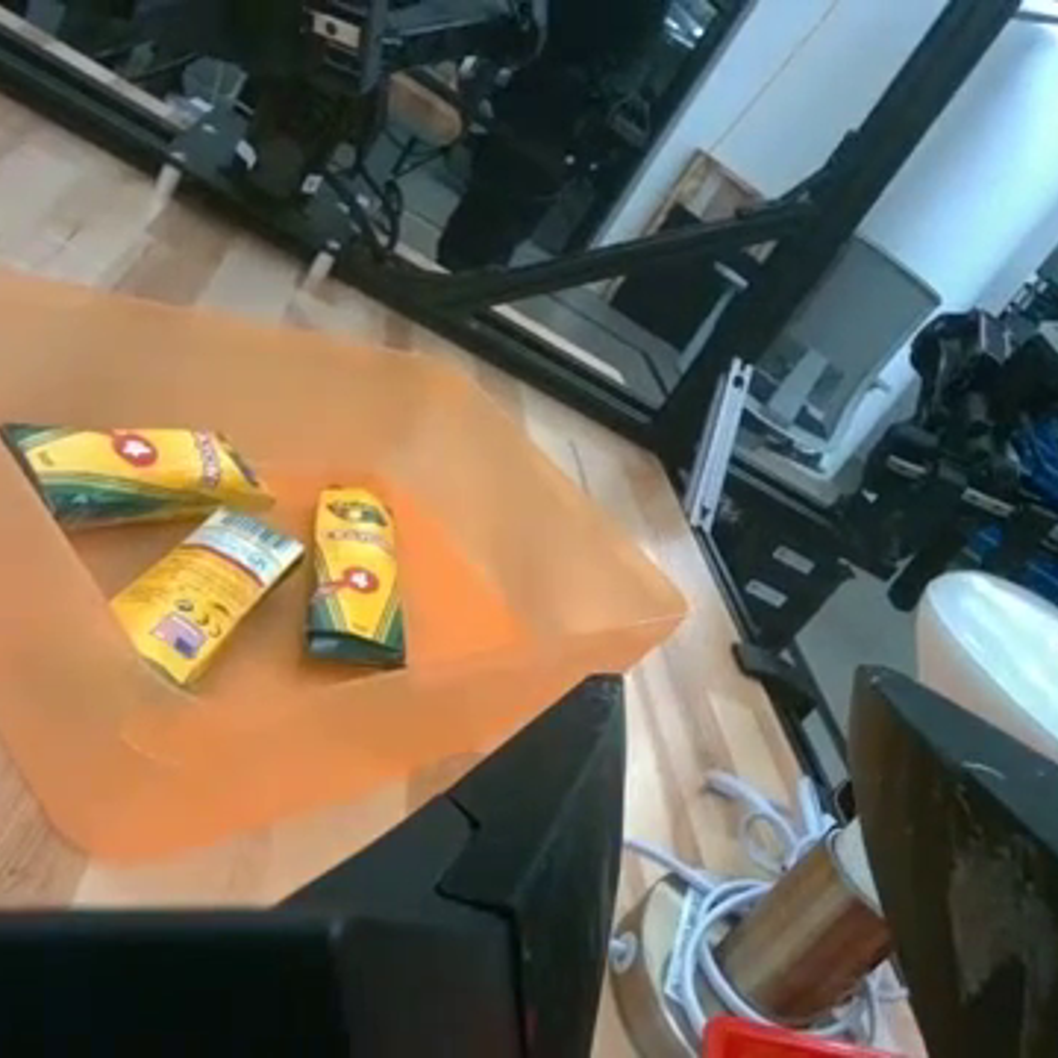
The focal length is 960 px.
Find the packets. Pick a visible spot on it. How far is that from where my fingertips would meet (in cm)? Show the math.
Where the fingertips would meet: pixel (750, 705), depth ≈ 11.0 cm
Packets: pixel (233, 545), depth ≈ 34.0 cm
Forward = object depth − fingertip depth = 34.0 − 11.0 = 23.0 cm
Right of the fingertips ≈ -16.3 cm
Down from the fingertips ≈ -1.7 cm
Total distance = √(forward² + right² + down²) = √(23.0² + (-16.3)² + (-1.7)²) = 28.2 cm
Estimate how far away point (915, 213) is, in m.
3.89
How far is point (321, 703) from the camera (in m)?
0.25
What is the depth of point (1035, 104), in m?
3.81
